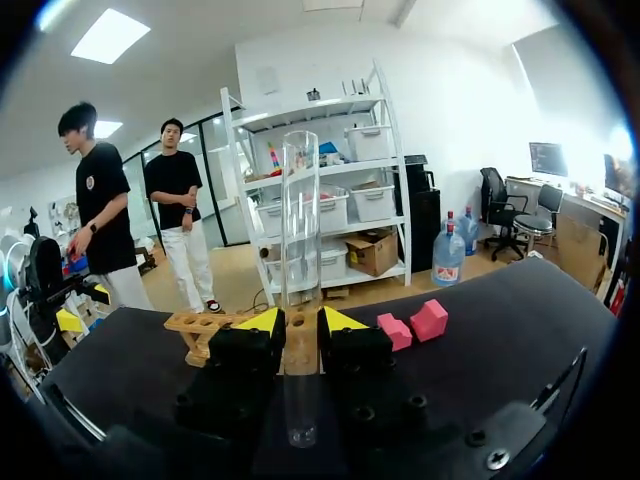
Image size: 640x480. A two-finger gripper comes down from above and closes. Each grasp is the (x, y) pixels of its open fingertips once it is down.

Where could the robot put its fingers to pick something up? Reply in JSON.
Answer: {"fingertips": [[403, 323], [449, 326]]}

